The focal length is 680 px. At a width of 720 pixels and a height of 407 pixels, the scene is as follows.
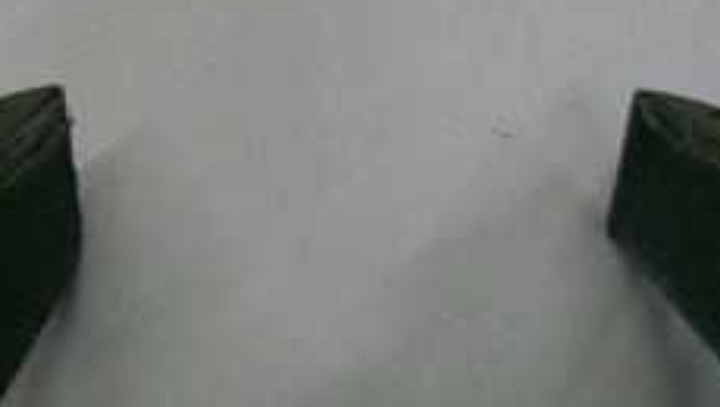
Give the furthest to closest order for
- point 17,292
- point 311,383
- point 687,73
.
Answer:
1. point 687,73
2. point 311,383
3. point 17,292

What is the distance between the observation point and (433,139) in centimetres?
10.9

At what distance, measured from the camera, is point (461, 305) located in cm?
10.1

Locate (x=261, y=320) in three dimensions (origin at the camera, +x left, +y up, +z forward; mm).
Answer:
(14, -16, 97)

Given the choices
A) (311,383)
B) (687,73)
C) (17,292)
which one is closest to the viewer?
(17,292)

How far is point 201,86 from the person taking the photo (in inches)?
4.28

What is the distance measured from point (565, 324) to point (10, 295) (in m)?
0.073

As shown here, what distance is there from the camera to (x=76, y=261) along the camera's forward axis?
95mm

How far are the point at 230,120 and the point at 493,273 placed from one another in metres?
0.047

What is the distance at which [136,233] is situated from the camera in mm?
100

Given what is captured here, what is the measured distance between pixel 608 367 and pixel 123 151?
3.06 inches

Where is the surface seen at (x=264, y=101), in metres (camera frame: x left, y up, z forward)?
(0.016, 0.017, 0.109)

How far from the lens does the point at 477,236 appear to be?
0.104 meters

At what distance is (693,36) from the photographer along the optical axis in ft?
0.396

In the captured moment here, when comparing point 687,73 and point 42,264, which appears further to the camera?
point 687,73

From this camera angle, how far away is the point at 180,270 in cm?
9.8

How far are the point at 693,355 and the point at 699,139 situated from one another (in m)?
0.036

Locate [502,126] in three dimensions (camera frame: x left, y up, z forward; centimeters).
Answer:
(-2.3, 1.3, 11.1)

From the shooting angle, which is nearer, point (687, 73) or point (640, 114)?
point (640, 114)

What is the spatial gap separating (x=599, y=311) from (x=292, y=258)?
0.147 feet

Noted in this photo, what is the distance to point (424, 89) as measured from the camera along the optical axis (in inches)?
4.42

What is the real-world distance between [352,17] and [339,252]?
4.2 centimetres

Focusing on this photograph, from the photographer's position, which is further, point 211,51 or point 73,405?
point 211,51
